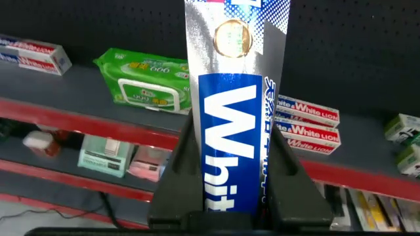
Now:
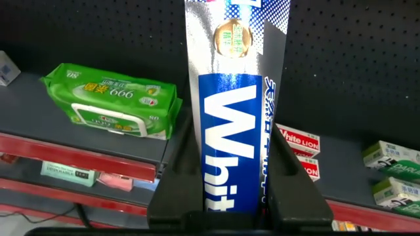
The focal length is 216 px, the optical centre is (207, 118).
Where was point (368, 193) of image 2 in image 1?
[391, 163]
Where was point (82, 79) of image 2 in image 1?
[127, 59]
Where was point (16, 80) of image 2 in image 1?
[68, 72]
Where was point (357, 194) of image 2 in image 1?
[379, 163]
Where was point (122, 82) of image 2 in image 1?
[159, 62]
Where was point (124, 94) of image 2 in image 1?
[162, 69]
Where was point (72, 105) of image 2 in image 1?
[119, 81]
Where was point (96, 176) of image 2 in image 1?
[126, 166]
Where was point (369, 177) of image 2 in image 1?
[391, 150]
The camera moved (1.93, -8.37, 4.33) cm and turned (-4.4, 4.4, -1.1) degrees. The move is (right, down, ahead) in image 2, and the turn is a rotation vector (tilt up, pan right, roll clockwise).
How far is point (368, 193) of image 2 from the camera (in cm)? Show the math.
Same point in image 1: (391, 163)
Lens distortion: small
Corrected for the turn = (391, 163) rotated by (4.4, -4.4, 1.1) degrees = (361, 147)
Disparity in y = 147 - 193 = -46 px
Pixels from centre = 147 - 118 = 29 px
Depth = (focal length * move down - pixels from centre * move ahead) / disparity = (216 * (-8.37) - 29 * 4.33) / (-46) = (-1807.92 - 125.57) / (-46) = -1933.49 / (-46) = 42.0 cm
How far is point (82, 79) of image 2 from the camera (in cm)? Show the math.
Same point in image 1: (127, 59)
Lens distortion: small
Corrected for the turn = (127, 59) rotated by (4.4, -4.4, 1.1) degrees = (107, 37)
Disparity in y = 37 - 79 = -42 px
Pixels from centre = 37 - 118 = -81 px
Depth = (focal length * move down - pixels from centre * move ahead) / disparity = (216 * (-8.37) - (-81) * 4.33) / (-42) = (-1807.92 - (-350.73)) / (-42) = -1457.19 / (-42) = 34.7 cm
